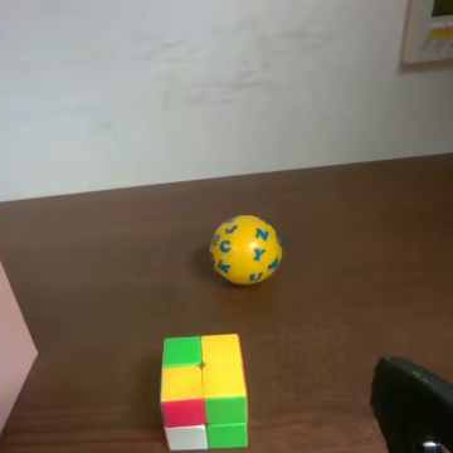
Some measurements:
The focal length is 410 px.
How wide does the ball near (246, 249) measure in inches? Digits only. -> 2.5
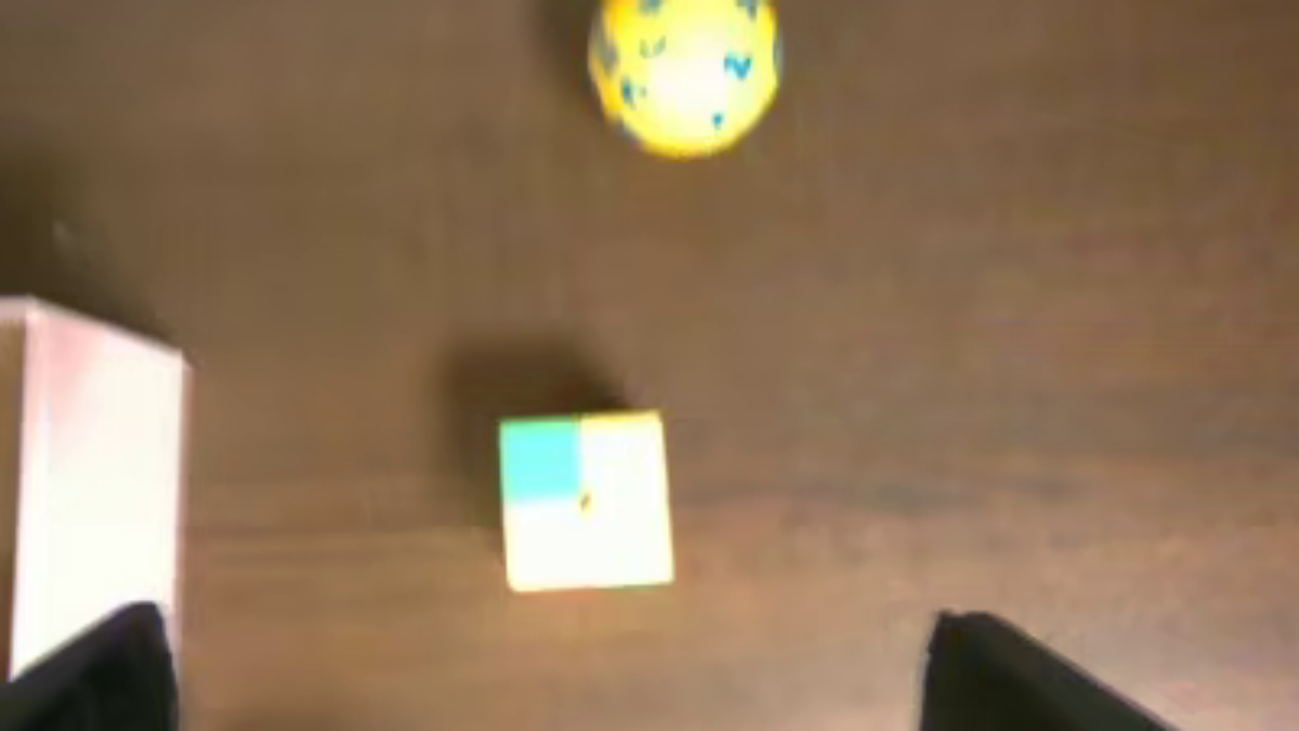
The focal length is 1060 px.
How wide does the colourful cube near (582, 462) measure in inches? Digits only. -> 2.0
